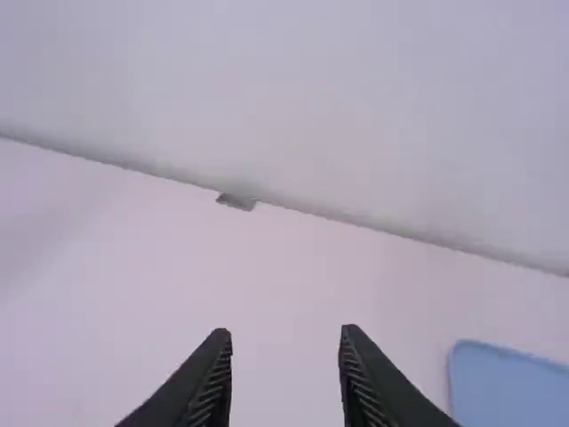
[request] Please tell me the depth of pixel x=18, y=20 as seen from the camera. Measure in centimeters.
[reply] About 56.0 centimeters from the camera.
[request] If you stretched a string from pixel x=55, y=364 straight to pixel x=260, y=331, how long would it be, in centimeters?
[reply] Around 22.6 centimeters, point to point.
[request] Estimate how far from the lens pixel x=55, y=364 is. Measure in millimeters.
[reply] Approximately 376 millimeters.
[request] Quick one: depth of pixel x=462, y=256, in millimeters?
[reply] 550 millimeters, roughly.
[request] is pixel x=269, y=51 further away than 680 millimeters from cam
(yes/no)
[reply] No
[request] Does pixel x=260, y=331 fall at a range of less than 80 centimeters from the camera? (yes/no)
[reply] Yes
